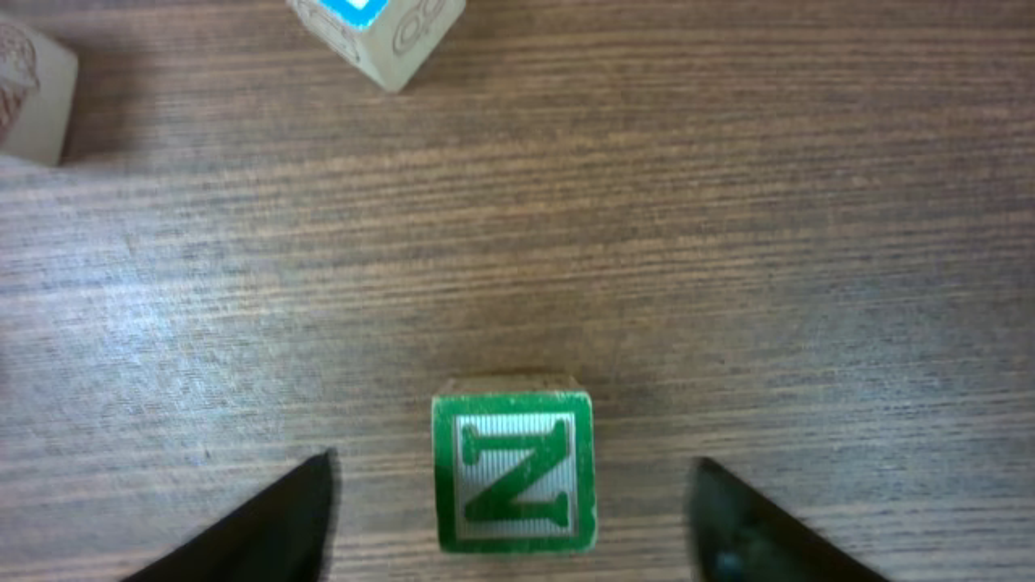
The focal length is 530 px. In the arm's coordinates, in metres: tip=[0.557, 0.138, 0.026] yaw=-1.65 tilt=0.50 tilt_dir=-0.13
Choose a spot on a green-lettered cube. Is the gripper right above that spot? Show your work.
Green-lettered cube: pixel (515, 493)
Spot straight below the gripper: (511, 481)
Error right in the picture ~ 0.000 m
Error up in the picture ~ -0.001 m
Picture right, in the arm's axes = (cos(yaw), sin(yaw)) = (cos(-1.65), sin(-1.65)) = (-0.079, -0.997)
Picture up, in the arm's axes = (-sin(yaw), cos(yaw)) = (0.997, -0.079)
Move = error right * picture right + error up * picture up = 0.000 * (-0.079, -0.997) + (-0.001) * (0.997, -0.079) = (-0.001, 0.000) m
Target = tip + move = (0.557, 0.138) + (-0.001, 0.000) = (0.556, 0.138) m
Distance to move = sqrt((-0.001)**2 + 0.000**2) = 0.001 m
Lined up (within 0.02 m)? 0.001 < 0.02, so yes
